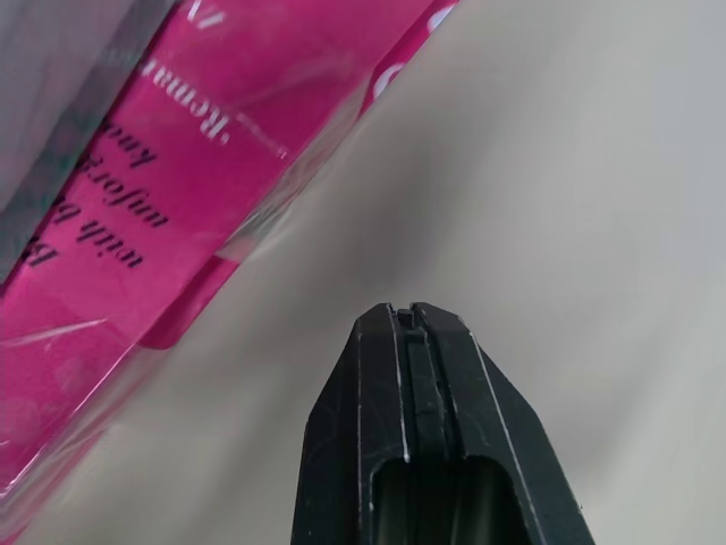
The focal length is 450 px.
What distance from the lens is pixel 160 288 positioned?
76 millimetres

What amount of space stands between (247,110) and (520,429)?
0.063m

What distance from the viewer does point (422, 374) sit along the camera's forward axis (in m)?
0.067

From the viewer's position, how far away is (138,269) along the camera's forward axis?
7.5cm

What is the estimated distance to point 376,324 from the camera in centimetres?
8.0

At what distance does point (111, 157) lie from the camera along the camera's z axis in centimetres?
7.0

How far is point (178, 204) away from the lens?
0.242ft

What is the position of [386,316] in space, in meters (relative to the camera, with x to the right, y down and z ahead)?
(0.006, 0.008, 0.083)

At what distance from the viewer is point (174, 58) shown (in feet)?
0.216

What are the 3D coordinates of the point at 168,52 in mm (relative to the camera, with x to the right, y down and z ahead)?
(-28, -33, 66)

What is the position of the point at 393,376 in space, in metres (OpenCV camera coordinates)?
(0.005, 0.015, 0.066)

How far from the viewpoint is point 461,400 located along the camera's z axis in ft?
0.205

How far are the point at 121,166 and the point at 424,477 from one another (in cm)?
6.5

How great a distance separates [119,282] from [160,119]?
28 millimetres

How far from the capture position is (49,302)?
0.072 m

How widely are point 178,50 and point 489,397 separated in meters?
0.069

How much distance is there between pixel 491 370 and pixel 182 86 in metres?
0.065
